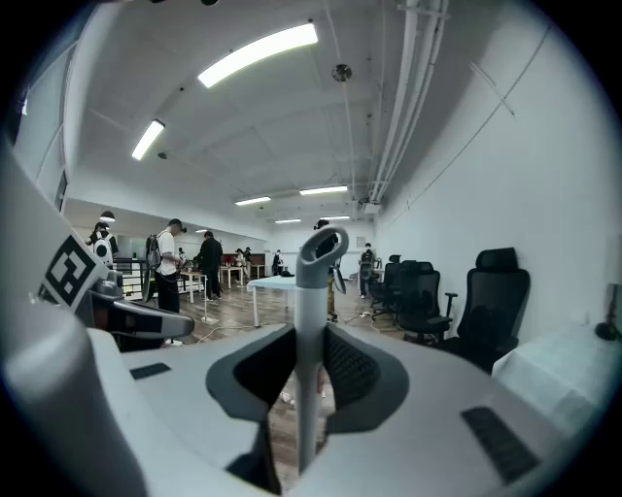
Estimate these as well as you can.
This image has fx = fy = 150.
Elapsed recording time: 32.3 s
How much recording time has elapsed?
The elapsed recording time is 32.3 s.

depth check: the point at 370,269 beyond the point @ 309,321? Return a boolean.
true

Is the separation between the point at 309,327 and the camera under 4 centimetres? Return a boolean.
false

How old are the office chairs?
I can't tell the age of the chairs from this photo.

Which object lies further away from the lens, the point at 245,309 or the point at 405,283? Tell me briefly.
The point at 245,309, I'd say.

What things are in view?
I can see a gripper, black office chairs, tables, several people, ceiling lights and pipes.

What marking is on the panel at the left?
It has a black-and-white square marker pattern, like a fiducial tag.

Distance of the point at 266,119 from the lens? Round it. Tell me briefly.
217 centimetres.

